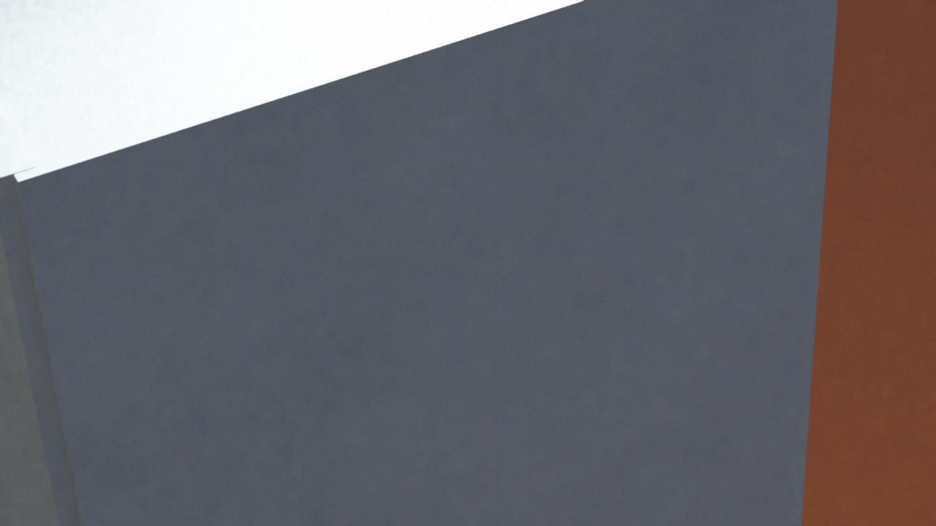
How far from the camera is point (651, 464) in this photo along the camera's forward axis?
2.939 feet

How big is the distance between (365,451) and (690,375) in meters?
0.121

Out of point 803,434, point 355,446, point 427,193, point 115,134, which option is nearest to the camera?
point 115,134

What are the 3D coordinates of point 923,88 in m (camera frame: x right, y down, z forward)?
(0.543, -0.208, 3.104)

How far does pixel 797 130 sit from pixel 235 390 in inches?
7.79

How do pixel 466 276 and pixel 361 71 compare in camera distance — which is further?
pixel 466 276

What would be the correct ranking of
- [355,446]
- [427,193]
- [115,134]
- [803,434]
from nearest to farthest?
[115,134] < [427,193] < [355,446] < [803,434]

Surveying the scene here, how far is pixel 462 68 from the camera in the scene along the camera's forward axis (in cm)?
75.0

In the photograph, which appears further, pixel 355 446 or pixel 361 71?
pixel 355 446

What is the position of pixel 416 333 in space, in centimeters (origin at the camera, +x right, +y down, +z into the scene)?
(-1.6, 2.2, 80.5)

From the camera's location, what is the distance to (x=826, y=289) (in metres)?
2.838

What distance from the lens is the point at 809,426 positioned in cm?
267.9

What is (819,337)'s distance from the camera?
2781 mm

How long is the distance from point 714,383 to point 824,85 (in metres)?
0.117

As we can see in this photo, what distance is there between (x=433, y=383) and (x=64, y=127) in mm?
163

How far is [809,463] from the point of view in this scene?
2639mm

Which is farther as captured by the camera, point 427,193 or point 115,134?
point 427,193

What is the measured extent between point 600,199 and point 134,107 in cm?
15.9

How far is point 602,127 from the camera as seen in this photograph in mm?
790

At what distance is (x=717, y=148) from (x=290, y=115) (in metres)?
0.155

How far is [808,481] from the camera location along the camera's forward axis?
103.16 inches

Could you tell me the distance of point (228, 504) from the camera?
812 millimetres

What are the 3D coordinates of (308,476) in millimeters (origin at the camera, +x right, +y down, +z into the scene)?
(-50, 67, 821)
